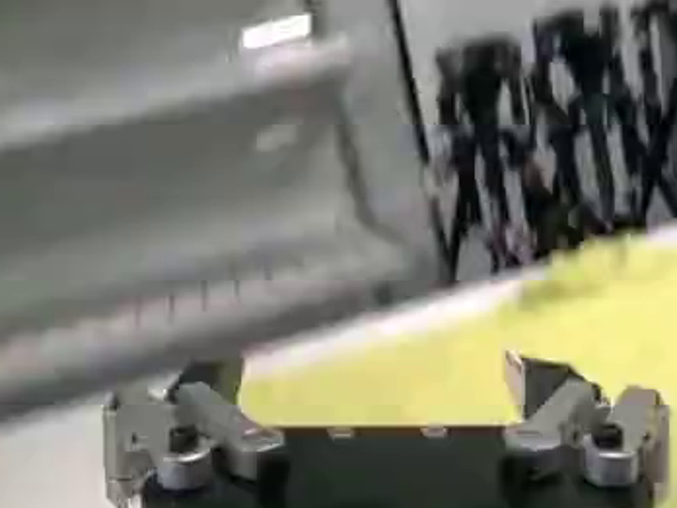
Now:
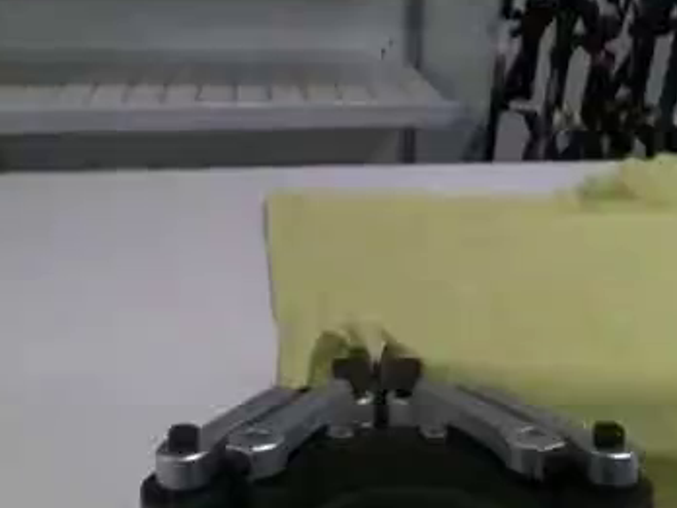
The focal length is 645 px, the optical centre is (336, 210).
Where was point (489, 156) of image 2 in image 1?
[453, 289]
